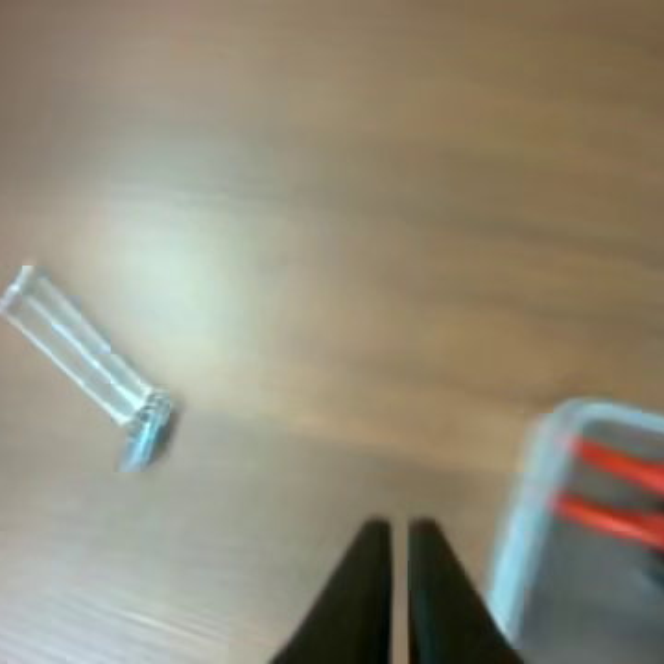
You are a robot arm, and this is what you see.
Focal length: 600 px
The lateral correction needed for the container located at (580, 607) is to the right.
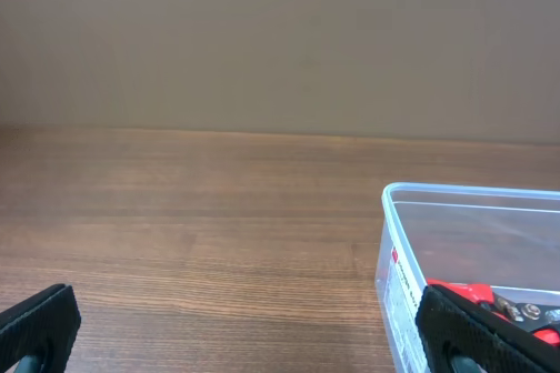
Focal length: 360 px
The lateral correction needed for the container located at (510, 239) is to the right.
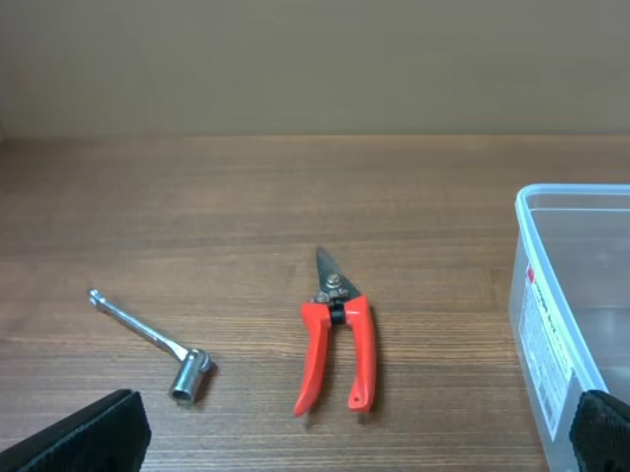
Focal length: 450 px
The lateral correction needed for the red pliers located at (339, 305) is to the left.
